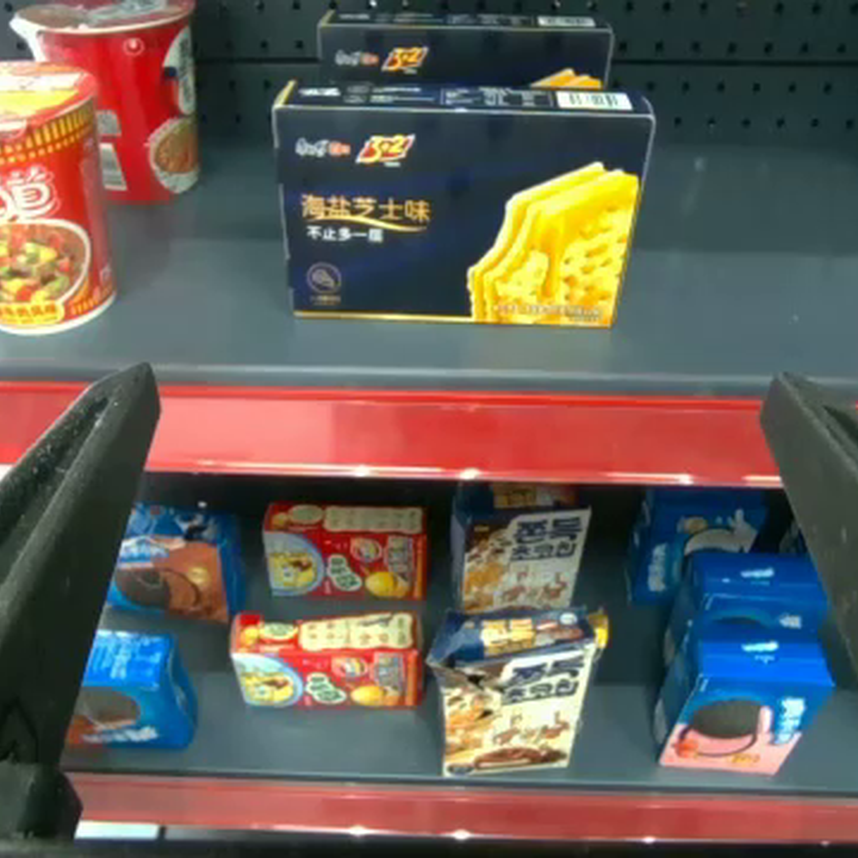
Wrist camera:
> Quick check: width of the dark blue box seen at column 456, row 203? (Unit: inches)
4.0 inches
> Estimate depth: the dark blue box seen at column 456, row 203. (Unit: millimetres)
346 millimetres
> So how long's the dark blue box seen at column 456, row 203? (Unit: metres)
0.153 metres
